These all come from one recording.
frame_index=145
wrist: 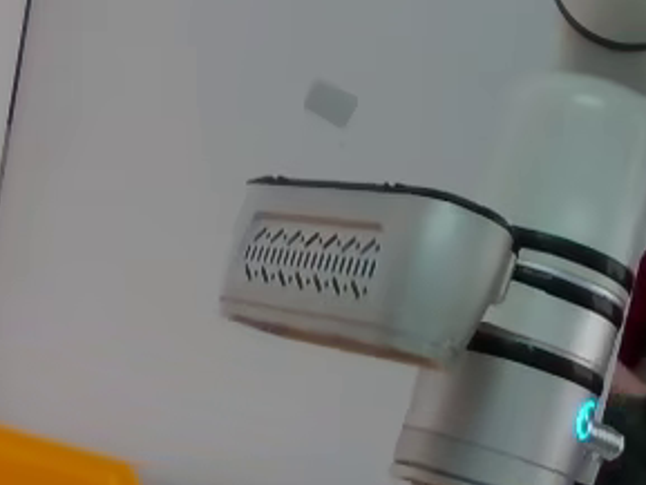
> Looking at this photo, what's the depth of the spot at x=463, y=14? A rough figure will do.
78 centimetres.
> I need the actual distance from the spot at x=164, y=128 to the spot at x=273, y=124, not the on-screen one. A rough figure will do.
7 centimetres.
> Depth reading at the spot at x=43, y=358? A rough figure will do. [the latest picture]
84 centimetres.
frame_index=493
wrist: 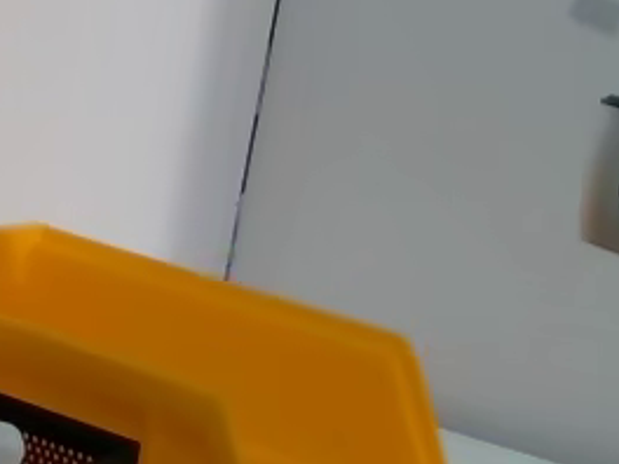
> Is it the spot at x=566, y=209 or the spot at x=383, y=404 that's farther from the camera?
The spot at x=566, y=209.
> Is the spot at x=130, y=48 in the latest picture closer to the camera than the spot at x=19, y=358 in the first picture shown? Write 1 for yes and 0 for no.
1
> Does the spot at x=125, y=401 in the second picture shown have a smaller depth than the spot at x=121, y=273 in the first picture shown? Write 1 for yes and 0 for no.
1
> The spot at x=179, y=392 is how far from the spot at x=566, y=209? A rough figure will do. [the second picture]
44 centimetres.
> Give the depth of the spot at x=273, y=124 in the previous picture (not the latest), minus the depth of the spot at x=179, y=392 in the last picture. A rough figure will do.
39 centimetres.
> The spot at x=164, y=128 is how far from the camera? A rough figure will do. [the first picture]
82 centimetres.
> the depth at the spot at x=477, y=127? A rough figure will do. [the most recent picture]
83 centimetres.
